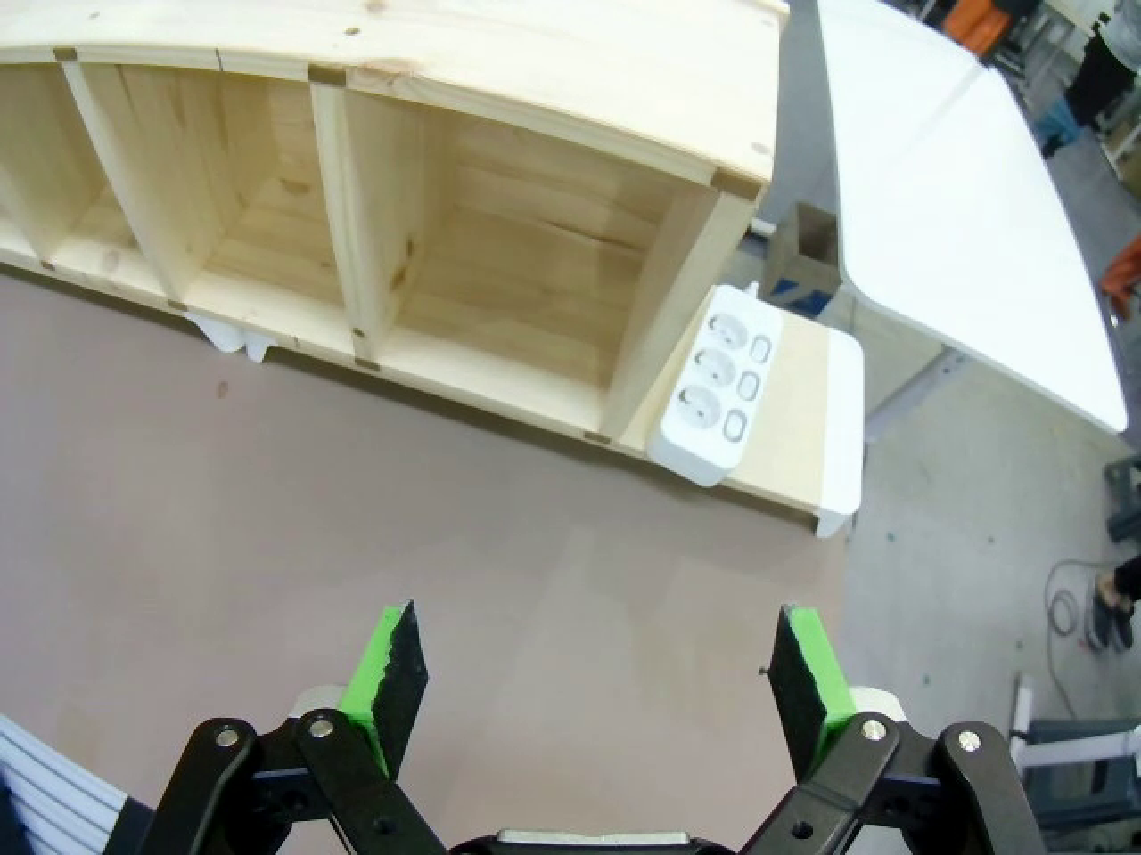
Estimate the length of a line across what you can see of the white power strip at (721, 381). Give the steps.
Actual size ≈ 6.9 cm
Edges: (683, 365), (760, 398)
Size in pixels = sqrt((760 - 683)^2 + (398 - 365)^2) = 84 px
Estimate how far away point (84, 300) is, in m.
0.53
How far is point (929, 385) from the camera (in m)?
0.98
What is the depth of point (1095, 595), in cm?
170.3
